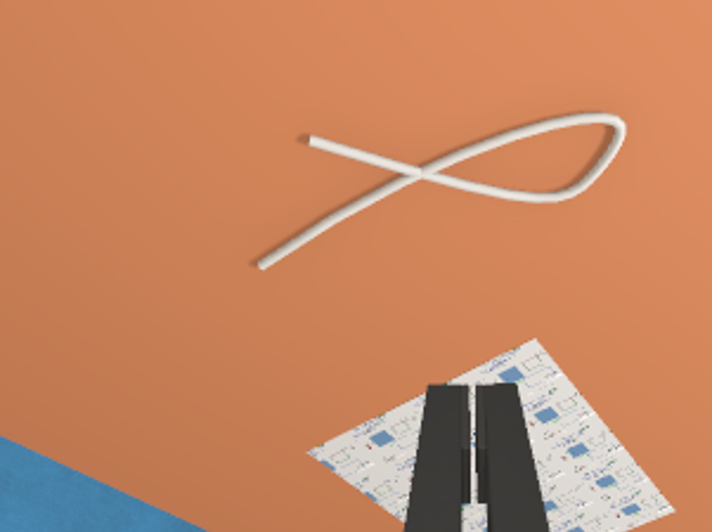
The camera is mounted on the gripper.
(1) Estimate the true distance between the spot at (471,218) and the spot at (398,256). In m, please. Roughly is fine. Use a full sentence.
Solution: The spot at (471,218) and the spot at (398,256) are 0.05 meters apart.
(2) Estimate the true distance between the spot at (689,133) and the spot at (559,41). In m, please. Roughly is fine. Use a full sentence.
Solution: The spot at (689,133) and the spot at (559,41) are 0.10 meters apart.
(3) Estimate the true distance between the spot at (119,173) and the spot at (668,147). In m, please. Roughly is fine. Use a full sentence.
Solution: The spot at (119,173) and the spot at (668,147) are 0.32 meters apart.
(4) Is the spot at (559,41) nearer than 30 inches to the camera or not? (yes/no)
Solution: Yes
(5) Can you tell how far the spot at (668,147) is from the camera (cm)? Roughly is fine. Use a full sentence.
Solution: Looking through the camera, the spot at (668,147) is about 41 centimeters away.
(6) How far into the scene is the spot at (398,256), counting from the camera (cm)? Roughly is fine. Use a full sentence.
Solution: The camera sees the spot at (398,256) at a depth of 46 centimeters.
